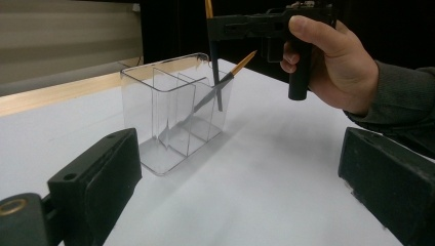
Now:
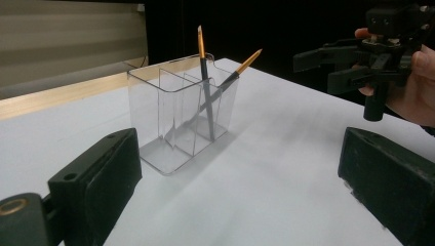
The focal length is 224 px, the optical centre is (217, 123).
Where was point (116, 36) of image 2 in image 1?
[111, 36]
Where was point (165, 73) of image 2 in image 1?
[160, 73]
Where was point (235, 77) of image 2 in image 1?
[230, 77]
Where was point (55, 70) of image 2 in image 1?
[49, 69]
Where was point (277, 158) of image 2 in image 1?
[271, 158]
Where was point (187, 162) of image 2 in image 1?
[181, 162]
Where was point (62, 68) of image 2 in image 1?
[55, 67]
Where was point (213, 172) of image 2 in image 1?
[207, 173]
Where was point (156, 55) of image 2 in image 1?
[151, 56]
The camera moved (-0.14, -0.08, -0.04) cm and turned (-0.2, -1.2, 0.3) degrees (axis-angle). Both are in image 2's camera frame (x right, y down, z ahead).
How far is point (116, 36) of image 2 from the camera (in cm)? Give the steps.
In image 1: (111, 36)
Lens distortion: small
Without the rotation = (111, 36) rotated by (0.2, 1.2, -0.3) degrees = (116, 36)
Parallax in x = 116 − 116 = 0 px, too small to triangulate
Depth by eye ≈ 153.5 cm
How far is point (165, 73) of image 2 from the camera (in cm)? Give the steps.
In image 1: (160, 73)
Lens distortion: small
Without the rotation = (160, 73) rotated by (0.2, 1.2, -0.3) degrees = (165, 73)
Parallax in x = 165 − 165 = 0 px, too small to triangulate
Depth by eye ≈ 24.0 cm
